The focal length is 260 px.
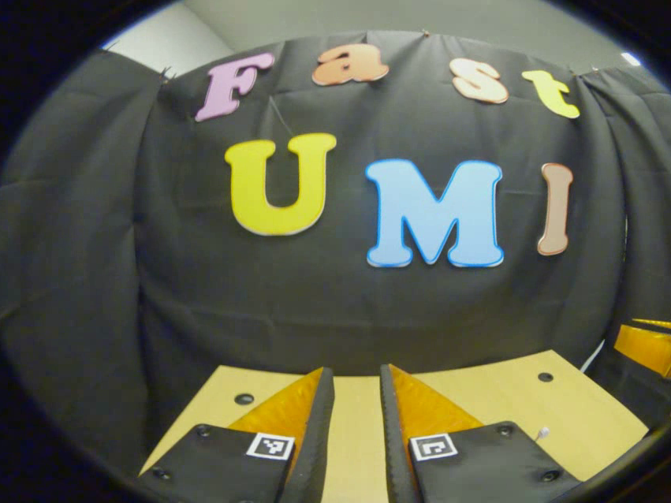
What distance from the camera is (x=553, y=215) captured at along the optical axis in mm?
473

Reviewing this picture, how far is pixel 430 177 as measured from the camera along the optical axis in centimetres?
51.4

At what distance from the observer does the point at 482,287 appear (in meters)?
0.531

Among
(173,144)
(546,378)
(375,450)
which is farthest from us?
(173,144)

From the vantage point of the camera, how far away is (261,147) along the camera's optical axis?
568 millimetres

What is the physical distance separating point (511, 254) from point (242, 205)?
2.209 ft

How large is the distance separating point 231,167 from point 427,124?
50.5cm

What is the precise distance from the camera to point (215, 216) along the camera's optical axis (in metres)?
0.609

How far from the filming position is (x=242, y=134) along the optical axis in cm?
57.7

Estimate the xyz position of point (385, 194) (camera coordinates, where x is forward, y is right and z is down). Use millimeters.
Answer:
(531, 108, -143)

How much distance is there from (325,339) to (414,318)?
22.5cm

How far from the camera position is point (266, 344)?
1.994 feet

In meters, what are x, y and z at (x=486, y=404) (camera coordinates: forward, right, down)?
(0.358, 0.304, 0.357)

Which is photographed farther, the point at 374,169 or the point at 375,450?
the point at 374,169

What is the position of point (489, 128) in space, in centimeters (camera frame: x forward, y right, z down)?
(48.7, 38.2, -37.1)

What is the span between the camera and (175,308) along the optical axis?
2.160 feet

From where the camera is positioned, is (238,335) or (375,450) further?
(238,335)

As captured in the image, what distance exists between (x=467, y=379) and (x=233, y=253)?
2.217ft

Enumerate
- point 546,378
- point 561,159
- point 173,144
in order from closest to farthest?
point 546,378 < point 561,159 < point 173,144

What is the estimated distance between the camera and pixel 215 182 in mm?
601

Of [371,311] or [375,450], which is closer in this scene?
[375,450]

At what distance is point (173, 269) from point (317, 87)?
69.9cm

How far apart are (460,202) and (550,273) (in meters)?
0.363
